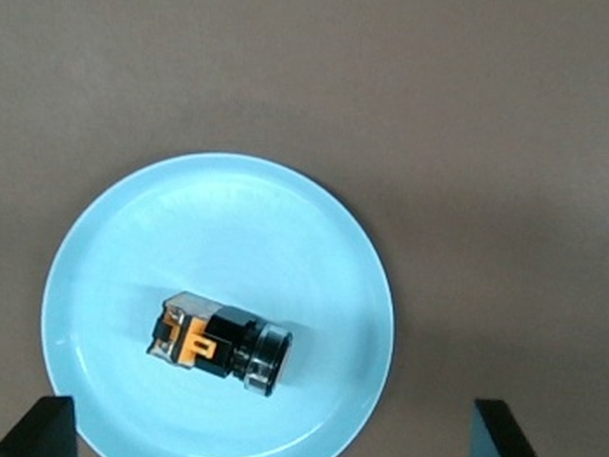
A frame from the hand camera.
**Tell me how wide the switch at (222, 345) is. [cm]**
3.4 centimetres

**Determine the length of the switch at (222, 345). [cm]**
6.7 centimetres

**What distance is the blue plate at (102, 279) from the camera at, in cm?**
36.7 centimetres

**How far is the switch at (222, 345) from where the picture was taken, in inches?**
13.1 inches

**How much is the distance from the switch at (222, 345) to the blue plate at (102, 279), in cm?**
8.3 centimetres

